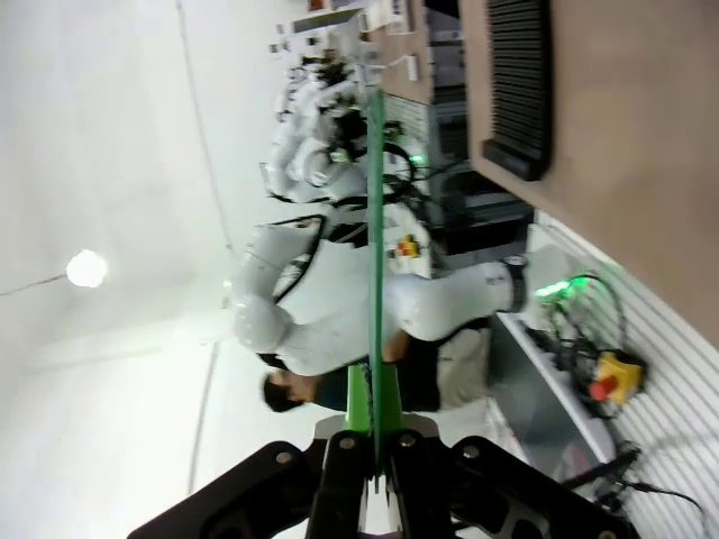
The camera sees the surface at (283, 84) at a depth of 13.5 ft.
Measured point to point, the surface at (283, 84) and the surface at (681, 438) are 15.1 ft apart.
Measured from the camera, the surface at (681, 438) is 1.6 ft away.
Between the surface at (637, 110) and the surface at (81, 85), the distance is 16.9 ft.
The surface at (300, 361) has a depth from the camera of 2.6 ft.
